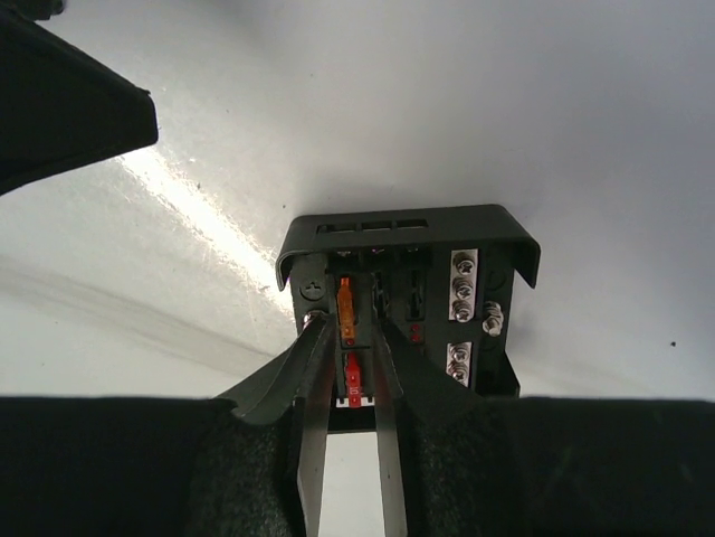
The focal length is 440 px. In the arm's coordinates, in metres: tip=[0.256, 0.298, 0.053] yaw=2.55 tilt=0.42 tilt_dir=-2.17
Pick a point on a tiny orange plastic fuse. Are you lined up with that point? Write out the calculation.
Tiny orange plastic fuse: at (346, 316)
Spot straight below the gripper: (344, 312)
Gap right in the image ≈ 0.001 m
Gap up in the image ≈ -0.001 m
Image right, in the arm's axes = (cos(yaw), sin(yaw)) = (cos(2.55), sin(2.55)) = (-0.830, 0.558)
Image up, in the arm's axes = (-sin(yaw), cos(yaw)) = (-0.558, -0.830)
Move = gap right · image right + gap up · image up = 0.001 · (-0.830, 0.558) + (-0.001) · (-0.558, -0.830) = (0.000, 0.001) m
New position = tip + move = (0.256, 0.298) + (0.000, 0.001) = (0.256, 0.299) m
Length of the move = √(0.000² + 0.001²) = 0.001 m
Lined up (within 0.02 m)? 0.001 < 0.02, so yes
